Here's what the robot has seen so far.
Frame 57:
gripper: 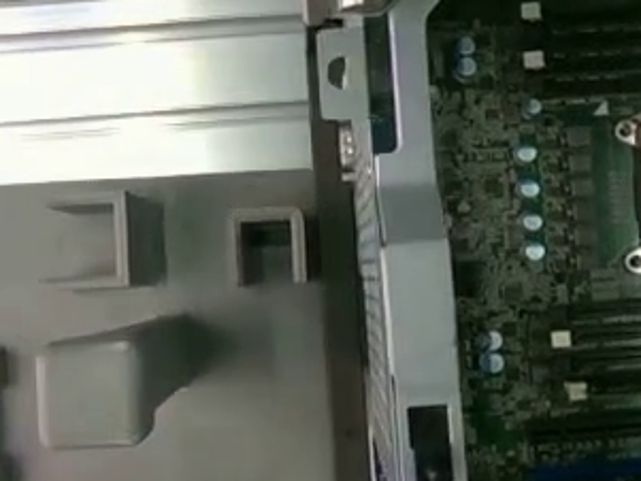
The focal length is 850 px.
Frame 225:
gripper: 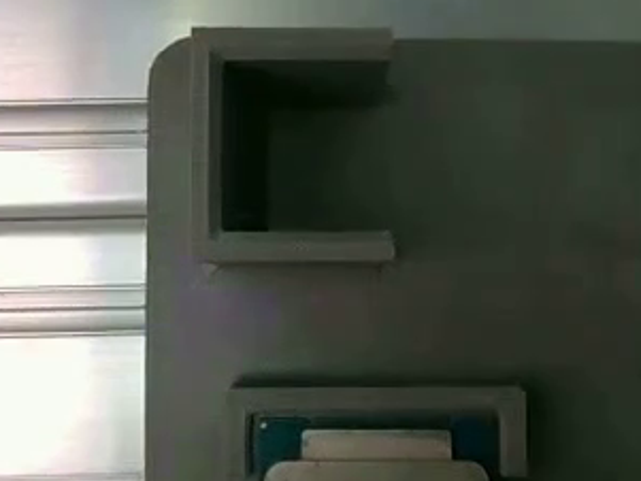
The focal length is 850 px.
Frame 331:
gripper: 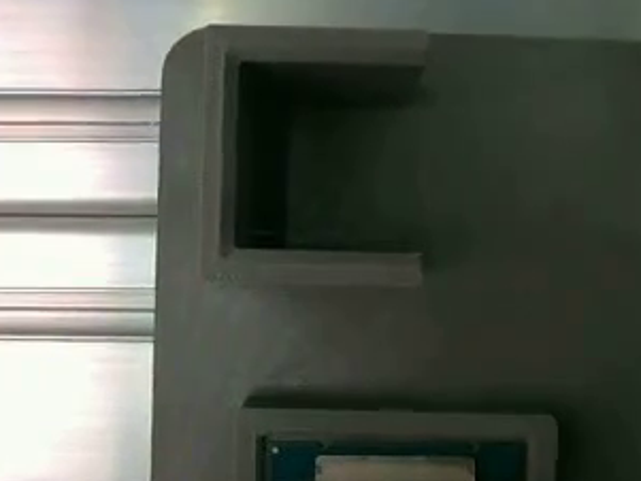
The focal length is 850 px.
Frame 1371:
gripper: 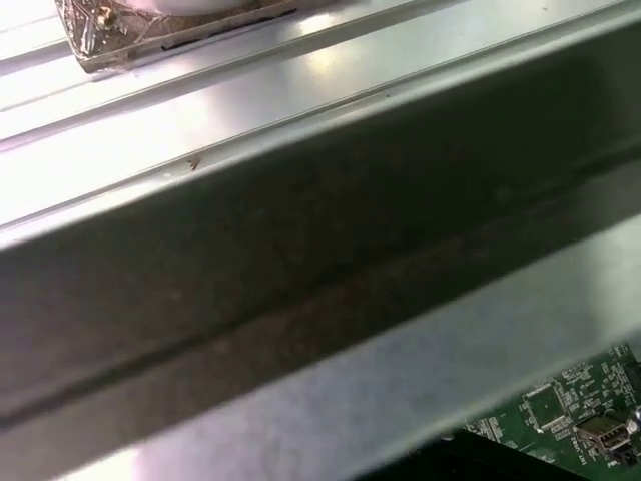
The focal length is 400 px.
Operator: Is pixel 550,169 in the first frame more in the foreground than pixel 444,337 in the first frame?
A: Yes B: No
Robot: B
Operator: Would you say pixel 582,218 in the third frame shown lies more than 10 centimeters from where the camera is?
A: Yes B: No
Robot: A
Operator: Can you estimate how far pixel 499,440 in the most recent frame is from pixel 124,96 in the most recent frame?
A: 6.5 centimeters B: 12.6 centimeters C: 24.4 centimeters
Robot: C
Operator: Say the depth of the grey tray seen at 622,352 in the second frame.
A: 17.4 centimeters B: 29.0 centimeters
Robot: A
